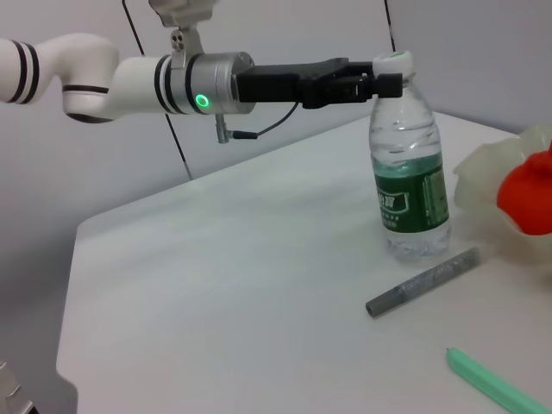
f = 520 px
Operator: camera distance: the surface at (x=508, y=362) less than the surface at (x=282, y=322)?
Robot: Yes.
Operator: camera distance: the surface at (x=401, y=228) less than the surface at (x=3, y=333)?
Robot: Yes.
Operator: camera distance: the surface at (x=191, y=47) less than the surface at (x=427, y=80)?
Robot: Yes.
